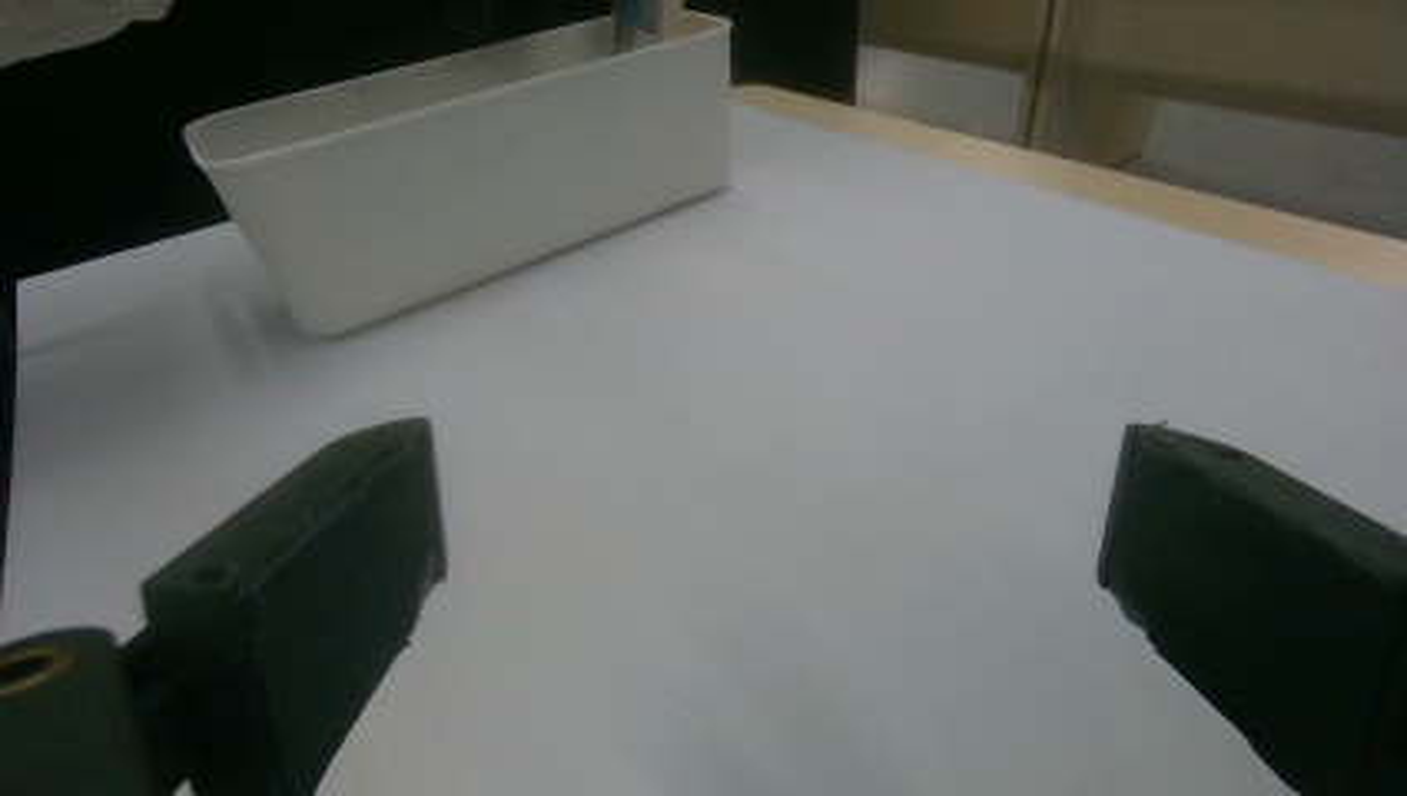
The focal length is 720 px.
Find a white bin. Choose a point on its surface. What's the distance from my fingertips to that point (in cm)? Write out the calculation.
Where the fingertips would meet: at (759, 440), depth ≈ 11.2 cm
White bin: at (406, 177), depth ≈ 33.7 cm
Forward = object depth - fingertip depth = 33.7 - 11.2 = 22.5 cm
Right of the fingertips ≈ -14.8 cm
Down from the fingertips ≈ -11.0 cm
Total distance = √(forward² + right² + down²) = √(22.5² + (-14.8)² + (-11.0)²) = 29.1 cm
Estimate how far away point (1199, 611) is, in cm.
7.7
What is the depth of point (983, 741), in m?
0.178
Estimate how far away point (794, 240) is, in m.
0.395
